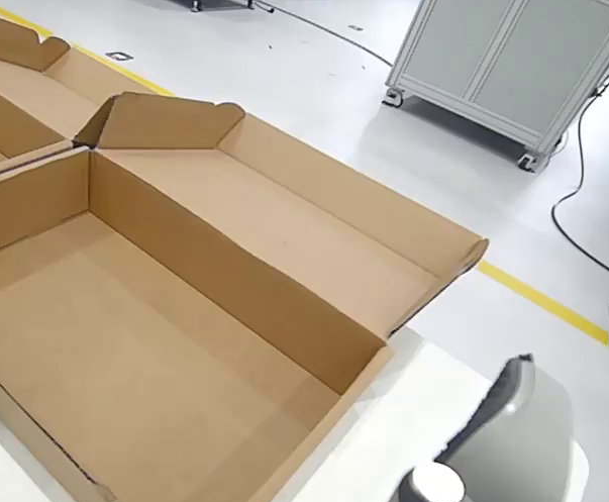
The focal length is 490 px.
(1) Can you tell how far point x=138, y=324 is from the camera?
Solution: 1.2 ft
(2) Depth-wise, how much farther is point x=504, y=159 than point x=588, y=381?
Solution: 4.2 ft
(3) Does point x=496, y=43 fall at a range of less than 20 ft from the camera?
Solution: yes
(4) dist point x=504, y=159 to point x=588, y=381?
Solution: 5.1 ft
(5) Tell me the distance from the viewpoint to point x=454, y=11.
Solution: 8.7 ft
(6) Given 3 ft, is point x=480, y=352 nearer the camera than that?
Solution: no
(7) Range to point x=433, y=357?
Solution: 1.6 ft
